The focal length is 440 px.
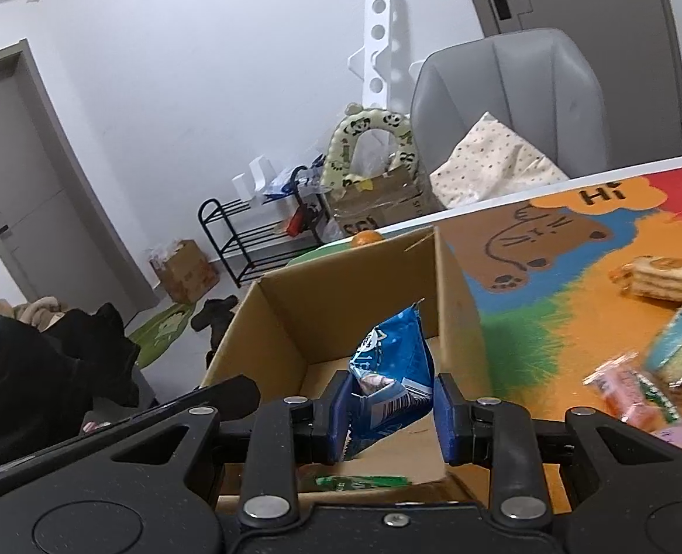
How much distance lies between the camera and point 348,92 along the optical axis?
186.7cm

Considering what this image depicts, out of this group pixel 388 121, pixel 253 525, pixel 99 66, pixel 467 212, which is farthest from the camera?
pixel 99 66

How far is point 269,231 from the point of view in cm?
234.9

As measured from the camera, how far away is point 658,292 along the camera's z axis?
0.874ft

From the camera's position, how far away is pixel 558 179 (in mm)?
900

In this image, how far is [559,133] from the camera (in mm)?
894

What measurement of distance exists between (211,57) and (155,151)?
2.249 ft

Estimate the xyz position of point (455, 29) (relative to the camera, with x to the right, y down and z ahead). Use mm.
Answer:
(454, -1051, 1593)

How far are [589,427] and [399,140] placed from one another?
164.3 centimetres

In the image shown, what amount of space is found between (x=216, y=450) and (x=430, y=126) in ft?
3.325

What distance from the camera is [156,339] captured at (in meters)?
2.375

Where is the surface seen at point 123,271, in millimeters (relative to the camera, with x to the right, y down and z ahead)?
(-1454, -39, 2653)

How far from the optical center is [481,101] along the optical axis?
0.967 m

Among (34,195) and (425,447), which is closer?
(425,447)

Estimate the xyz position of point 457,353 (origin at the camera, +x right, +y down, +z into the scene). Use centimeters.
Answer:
(5.2, 3.5, 19.1)

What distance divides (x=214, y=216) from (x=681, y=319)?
2.430m

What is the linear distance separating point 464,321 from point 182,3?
224.8cm

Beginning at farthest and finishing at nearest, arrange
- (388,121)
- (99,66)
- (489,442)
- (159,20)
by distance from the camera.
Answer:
(99,66)
(159,20)
(388,121)
(489,442)

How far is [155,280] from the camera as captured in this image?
2.824m

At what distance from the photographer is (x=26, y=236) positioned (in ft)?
6.780

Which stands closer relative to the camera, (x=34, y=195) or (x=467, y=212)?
(x=467, y=212)

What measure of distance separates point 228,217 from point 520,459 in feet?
8.164

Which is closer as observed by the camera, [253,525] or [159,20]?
[253,525]
